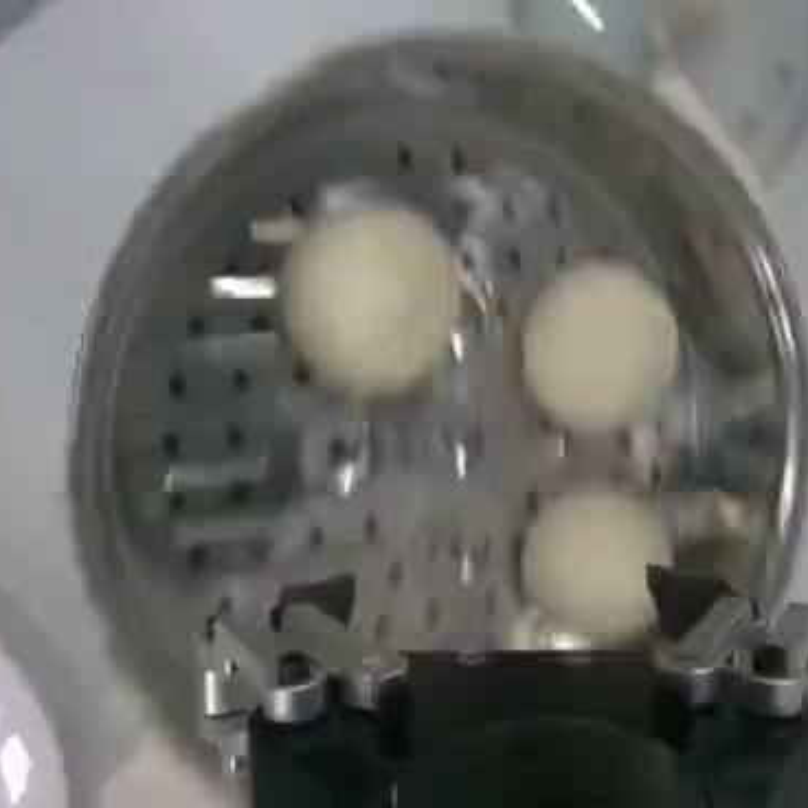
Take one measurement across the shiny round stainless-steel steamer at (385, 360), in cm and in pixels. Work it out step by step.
Physical span ≈ 28.7 cm
Endpoints: (77, 416), (788, 288)
Apparent span = √((788 − 77)² + (416 − 288)²) = 722 px
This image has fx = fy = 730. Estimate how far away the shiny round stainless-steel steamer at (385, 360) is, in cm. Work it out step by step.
Depth = focal length × physical span / apparent span = 730 × 28.7 / 722 = 29.0 cm
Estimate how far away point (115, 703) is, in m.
0.407
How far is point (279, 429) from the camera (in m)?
0.307
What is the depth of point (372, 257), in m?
0.272
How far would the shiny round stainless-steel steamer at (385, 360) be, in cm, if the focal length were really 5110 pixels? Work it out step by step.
Depth = focal length × physical span / apparent span = 5110 × 28.7 / 722 = 203.1 cm
